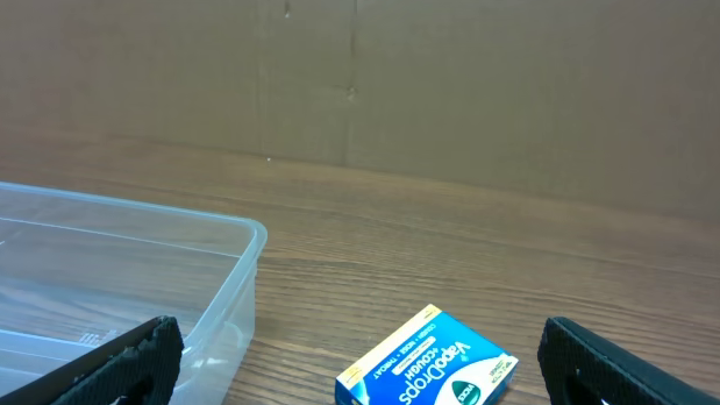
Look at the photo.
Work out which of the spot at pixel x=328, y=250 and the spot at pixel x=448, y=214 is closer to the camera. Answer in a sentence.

The spot at pixel x=328, y=250 is in front.

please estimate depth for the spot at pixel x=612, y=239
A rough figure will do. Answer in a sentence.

That's 502 millimeters.

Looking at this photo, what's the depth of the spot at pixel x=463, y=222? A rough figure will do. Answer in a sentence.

I'd estimate 507 millimeters.

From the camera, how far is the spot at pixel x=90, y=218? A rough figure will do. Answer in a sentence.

The depth is 296 millimeters.

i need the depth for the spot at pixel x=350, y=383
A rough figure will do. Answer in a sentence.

That's 254 millimeters.

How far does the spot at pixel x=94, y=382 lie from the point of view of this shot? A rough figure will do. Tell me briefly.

Maybe 66 millimeters.

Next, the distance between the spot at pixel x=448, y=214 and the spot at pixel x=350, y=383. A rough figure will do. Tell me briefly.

Approximately 315 millimeters.

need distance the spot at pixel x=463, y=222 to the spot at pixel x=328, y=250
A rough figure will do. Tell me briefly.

Roughly 193 millimeters.

